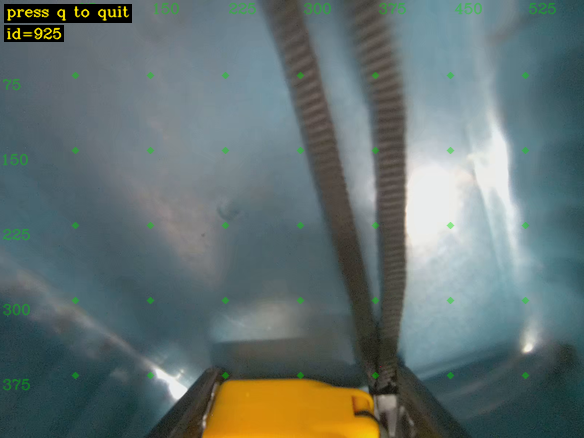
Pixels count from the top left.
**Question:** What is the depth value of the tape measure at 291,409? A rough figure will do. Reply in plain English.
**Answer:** Looks like 0.07 m.

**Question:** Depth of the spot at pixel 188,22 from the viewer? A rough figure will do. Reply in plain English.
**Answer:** Around 0.05 m.

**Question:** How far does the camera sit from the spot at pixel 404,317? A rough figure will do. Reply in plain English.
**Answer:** That's 0.08 m.

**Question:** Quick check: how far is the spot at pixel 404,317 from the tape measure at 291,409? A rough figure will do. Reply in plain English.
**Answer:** Around 0.05 m, point to point.

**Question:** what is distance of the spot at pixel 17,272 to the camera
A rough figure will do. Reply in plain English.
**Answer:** It's roughly 0.07 m from the lens.

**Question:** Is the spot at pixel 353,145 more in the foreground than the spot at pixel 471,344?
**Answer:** yes

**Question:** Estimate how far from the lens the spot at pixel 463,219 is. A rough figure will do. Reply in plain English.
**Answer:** Roughly 0.07 m.

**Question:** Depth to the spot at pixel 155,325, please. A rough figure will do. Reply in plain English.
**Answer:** Its depth is about 0.08 m.

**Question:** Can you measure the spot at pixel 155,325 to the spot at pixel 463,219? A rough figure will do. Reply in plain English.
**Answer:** 0.10 m or so.

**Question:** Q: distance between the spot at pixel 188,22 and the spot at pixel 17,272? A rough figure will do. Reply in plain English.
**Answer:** 0.09 m

